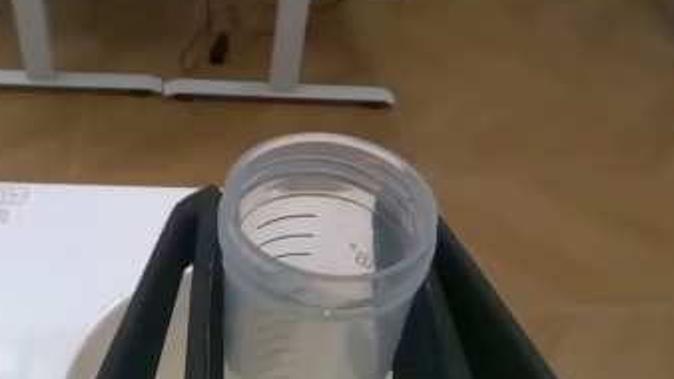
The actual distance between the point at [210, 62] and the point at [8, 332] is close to one hundred sixty-one centimetres.
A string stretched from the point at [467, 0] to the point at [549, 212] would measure one hundred six centimetres.
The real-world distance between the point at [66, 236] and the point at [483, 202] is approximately one hundred thirty-one centimetres.
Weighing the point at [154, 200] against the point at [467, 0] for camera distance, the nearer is the point at [154, 200].
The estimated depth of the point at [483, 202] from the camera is one hundred fifty centimetres.
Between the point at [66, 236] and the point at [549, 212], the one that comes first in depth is the point at [66, 236].
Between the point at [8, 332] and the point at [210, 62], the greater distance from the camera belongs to the point at [210, 62].
